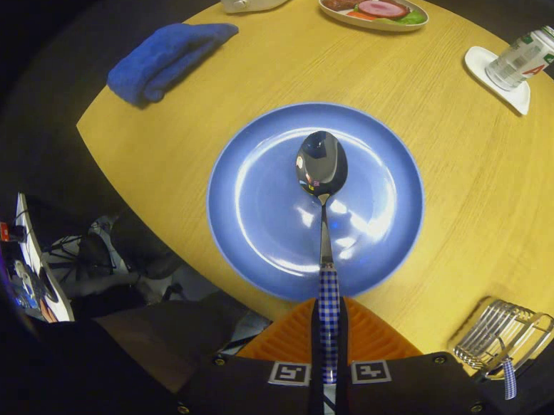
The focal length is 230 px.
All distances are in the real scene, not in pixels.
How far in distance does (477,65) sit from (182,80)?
471mm

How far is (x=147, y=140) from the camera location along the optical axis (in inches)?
11.65

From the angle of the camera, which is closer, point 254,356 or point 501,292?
point 254,356

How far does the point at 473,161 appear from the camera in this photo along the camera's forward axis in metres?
0.20

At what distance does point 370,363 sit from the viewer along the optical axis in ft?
0.21

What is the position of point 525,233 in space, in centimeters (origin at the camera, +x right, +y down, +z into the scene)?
(31.9, 4.1, 17.3)

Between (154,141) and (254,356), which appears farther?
(154,141)

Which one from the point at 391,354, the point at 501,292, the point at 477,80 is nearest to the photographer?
the point at 391,354

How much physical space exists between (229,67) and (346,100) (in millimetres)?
186

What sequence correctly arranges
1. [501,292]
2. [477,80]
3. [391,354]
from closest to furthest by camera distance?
[391,354], [501,292], [477,80]

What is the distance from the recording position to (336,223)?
223 mm

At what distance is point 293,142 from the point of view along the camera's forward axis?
0.763 ft

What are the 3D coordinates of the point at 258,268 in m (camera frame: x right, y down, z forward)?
(-0.020, 0.068, 0.222)

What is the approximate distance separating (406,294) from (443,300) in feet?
0.17

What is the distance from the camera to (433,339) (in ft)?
0.64

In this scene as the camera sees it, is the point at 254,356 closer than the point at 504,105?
Yes

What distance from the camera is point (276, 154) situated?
0.24m

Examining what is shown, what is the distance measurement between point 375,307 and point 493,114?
0.34 metres

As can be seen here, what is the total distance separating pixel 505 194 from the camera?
0.19m

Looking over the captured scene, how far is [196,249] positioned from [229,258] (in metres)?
0.07

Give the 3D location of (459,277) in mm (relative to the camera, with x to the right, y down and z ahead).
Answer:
(202, 94, 195)

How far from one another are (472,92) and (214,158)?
0.36 m

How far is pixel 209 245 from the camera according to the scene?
25.6cm
